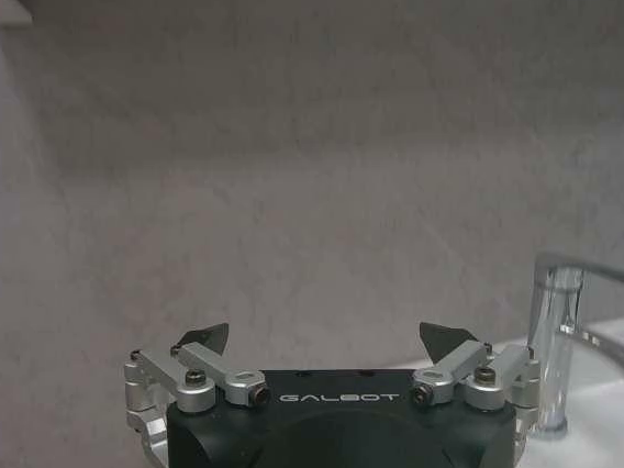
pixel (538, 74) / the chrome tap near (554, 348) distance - 29 cm
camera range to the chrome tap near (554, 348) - 42 cm
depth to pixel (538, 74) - 46 cm
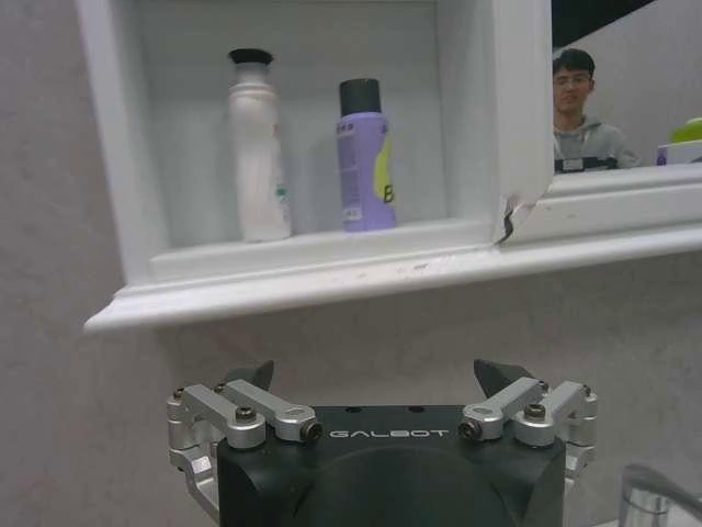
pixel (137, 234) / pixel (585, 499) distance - 57 cm
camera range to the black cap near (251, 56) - 32 cm
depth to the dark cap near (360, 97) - 34 cm
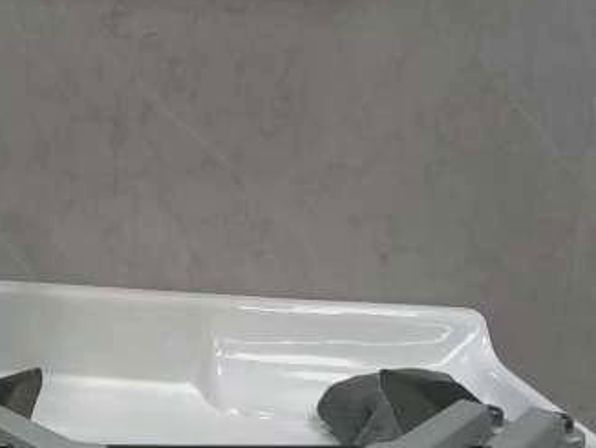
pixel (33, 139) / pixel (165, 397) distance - 22 cm
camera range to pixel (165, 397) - 52 cm
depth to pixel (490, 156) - 60 cm
